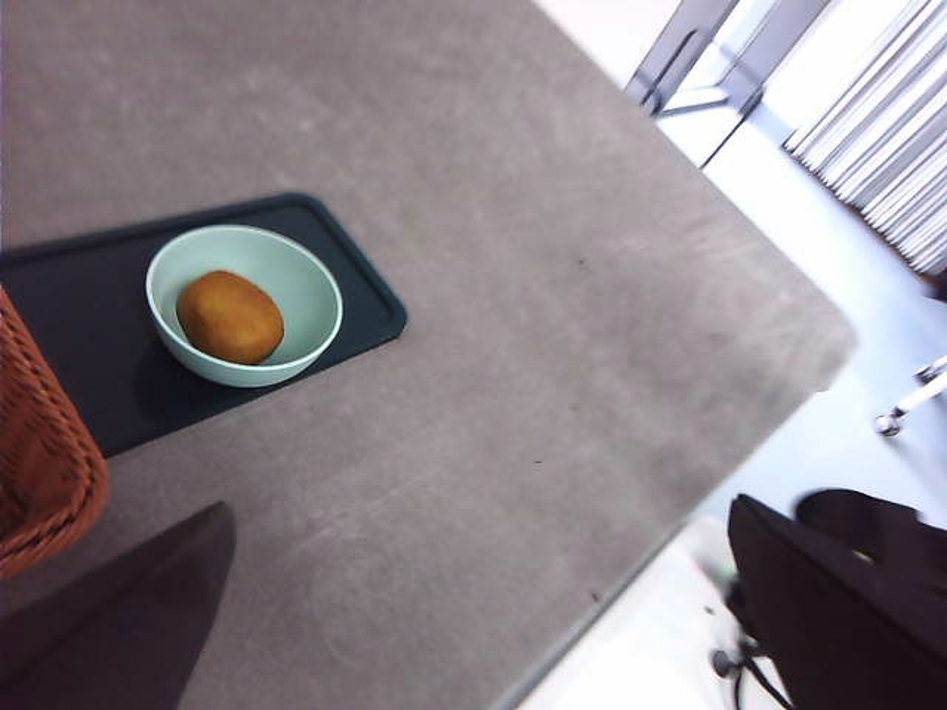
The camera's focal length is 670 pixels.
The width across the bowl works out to 12.2 cm.
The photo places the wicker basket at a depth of 33.7 cm.
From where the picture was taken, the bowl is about 48.5 cm away.
